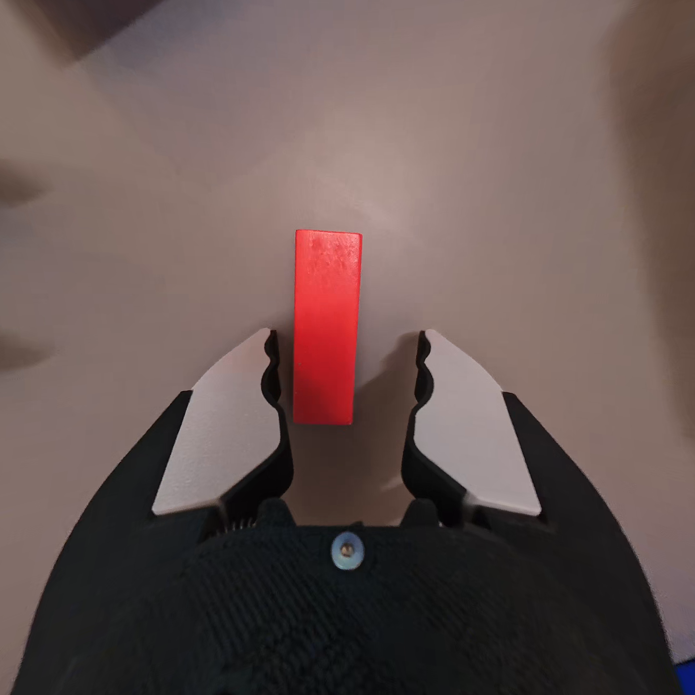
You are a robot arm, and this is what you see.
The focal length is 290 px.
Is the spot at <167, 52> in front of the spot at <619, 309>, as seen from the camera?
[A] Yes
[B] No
A

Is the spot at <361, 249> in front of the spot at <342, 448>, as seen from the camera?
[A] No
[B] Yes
B

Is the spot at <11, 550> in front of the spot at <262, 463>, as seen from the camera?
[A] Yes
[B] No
B

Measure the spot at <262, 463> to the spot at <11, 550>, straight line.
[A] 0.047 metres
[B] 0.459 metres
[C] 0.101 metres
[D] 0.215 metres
D

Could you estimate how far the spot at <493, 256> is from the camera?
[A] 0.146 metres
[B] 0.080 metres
A

